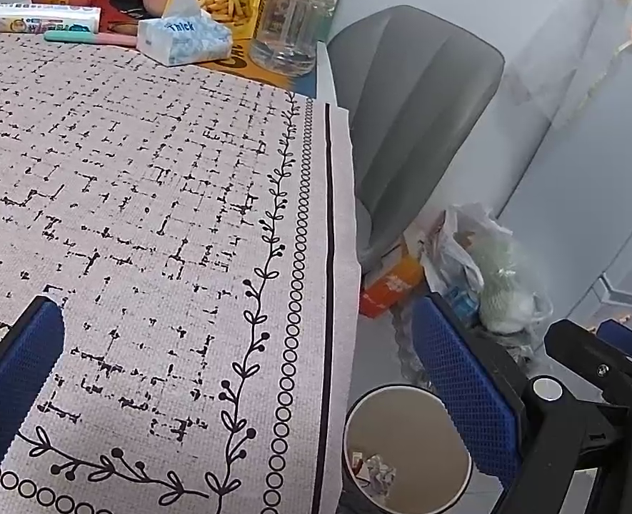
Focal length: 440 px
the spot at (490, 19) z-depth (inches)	39.1
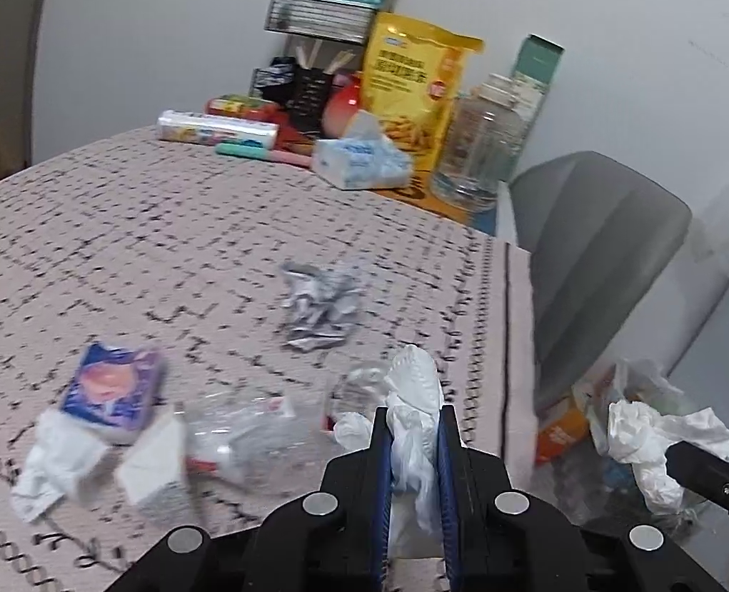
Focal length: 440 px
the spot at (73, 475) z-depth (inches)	6.6
